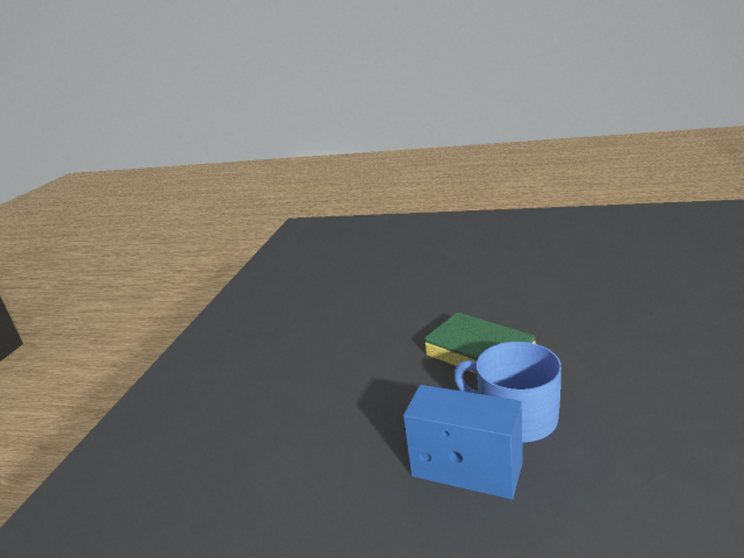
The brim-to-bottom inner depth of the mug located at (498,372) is 63 mm.
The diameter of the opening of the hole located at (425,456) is 12 mm.
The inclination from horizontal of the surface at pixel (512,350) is 90 deg.
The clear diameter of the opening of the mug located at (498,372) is 79 mm.
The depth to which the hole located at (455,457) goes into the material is 9 mm.
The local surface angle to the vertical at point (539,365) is 1 deg.
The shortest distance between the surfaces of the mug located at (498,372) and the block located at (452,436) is 24 mm.
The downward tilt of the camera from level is 27 deg.
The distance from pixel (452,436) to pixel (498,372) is 142 mm.
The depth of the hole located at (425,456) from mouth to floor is 3 mm.
